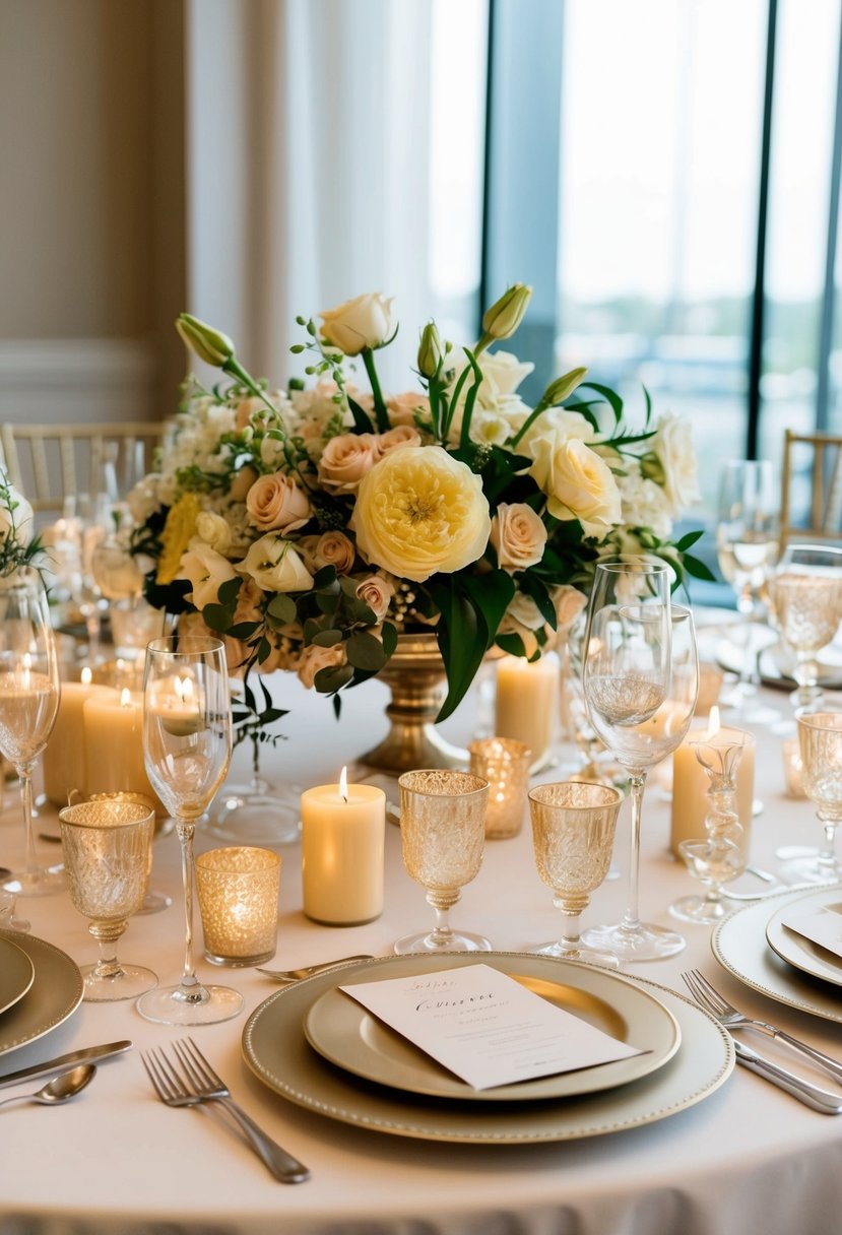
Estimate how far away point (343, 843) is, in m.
1.125
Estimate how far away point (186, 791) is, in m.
0.971
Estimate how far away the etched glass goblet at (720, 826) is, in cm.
118.5
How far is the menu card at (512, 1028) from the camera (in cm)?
87.1
